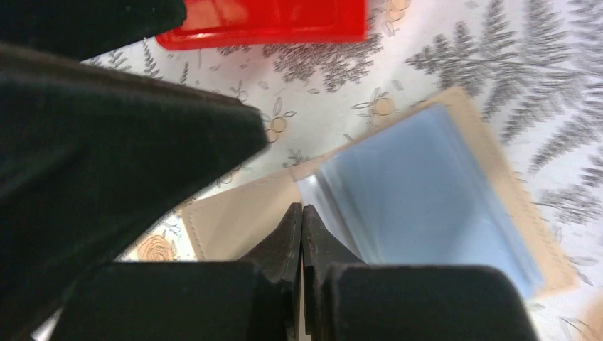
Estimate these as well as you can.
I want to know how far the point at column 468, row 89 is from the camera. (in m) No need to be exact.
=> 0.16 m
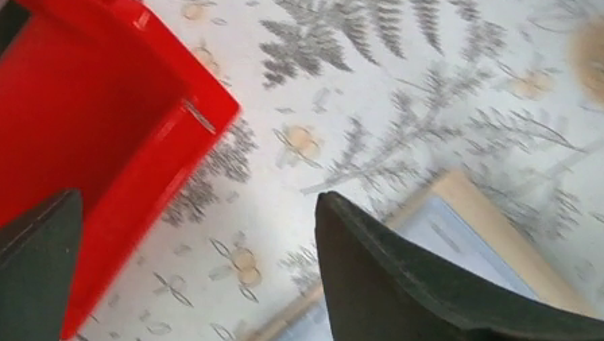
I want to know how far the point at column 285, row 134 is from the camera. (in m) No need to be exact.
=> 0.27 m
